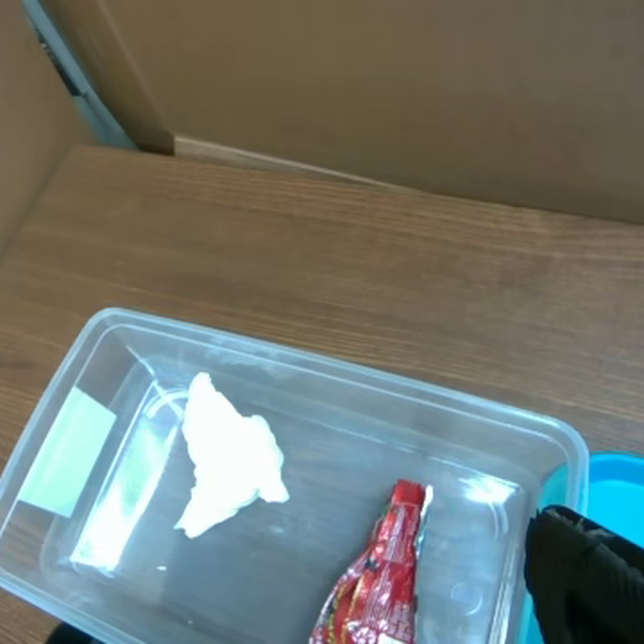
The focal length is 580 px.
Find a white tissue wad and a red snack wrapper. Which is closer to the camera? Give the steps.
White tissue wad: at (233, 448), depth ~ 39.3 cm
Red snack wrapper: at (367, 614), depth ~ 34.4 cm
Comparison: 34.4 < 39.3
Closer: red snack wrapper
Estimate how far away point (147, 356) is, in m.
0.444
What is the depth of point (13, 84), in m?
0.586
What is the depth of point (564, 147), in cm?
43.2
